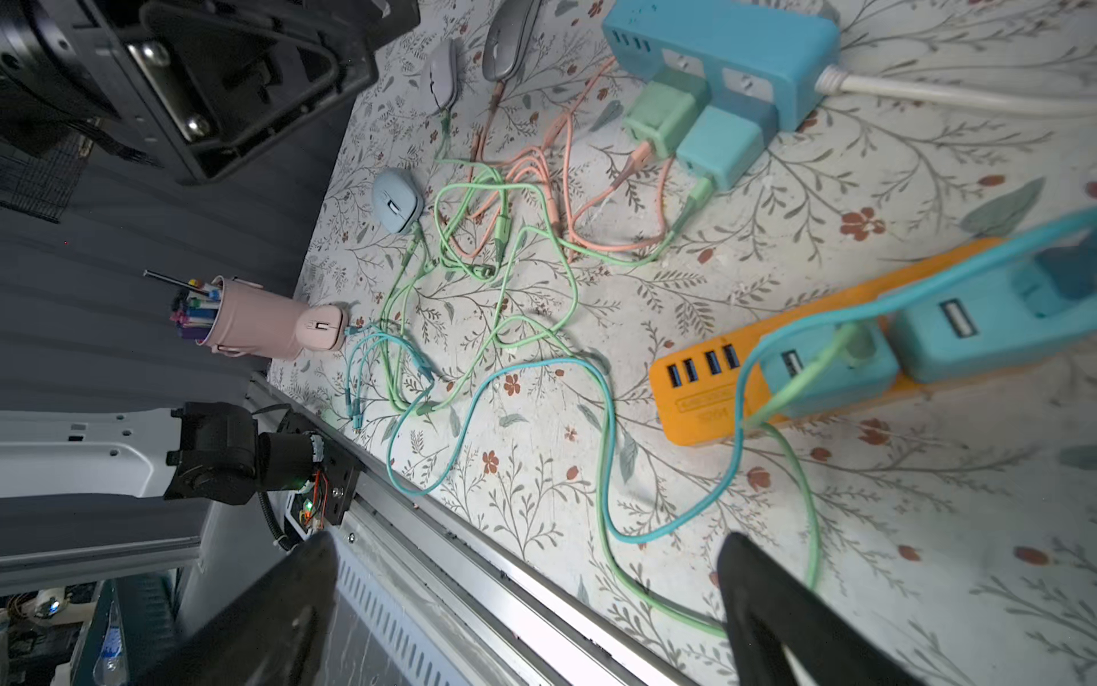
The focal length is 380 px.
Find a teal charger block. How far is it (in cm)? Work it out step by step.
Position in the image: (721, 146)
Endpoints: (692, 127), (749, 165)
Apparent size = sqrt((749 - 692)^2 + (165 - 127)^2) = 69 px
Physical size: about 4.2 cm
Distance = focal length * physical size / apparent size = 380 * 4.2 / 69 = 23.1 cm
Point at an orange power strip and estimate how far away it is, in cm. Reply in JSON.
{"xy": [695, 377], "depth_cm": 21.7}
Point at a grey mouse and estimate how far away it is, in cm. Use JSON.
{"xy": [512, 24], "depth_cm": 40.6}
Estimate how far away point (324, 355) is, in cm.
54.0
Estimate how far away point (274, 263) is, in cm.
69.0
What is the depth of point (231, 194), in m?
0.628
